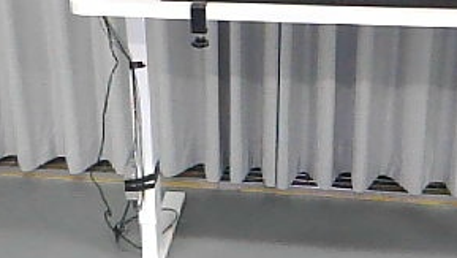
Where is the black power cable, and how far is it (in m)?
(117, 54), 2.280 m
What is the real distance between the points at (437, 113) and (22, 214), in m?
1.289
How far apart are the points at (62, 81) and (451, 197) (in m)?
1.257
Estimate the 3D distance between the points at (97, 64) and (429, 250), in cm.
114.1
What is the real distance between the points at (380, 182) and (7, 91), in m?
1.223
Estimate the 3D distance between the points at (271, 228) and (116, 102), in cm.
60.1
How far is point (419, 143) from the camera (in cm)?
230.4
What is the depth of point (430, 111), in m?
2.275
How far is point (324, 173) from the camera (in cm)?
239.3
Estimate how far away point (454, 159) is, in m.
2.328
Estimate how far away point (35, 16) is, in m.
2.343
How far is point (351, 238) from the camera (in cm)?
222.9
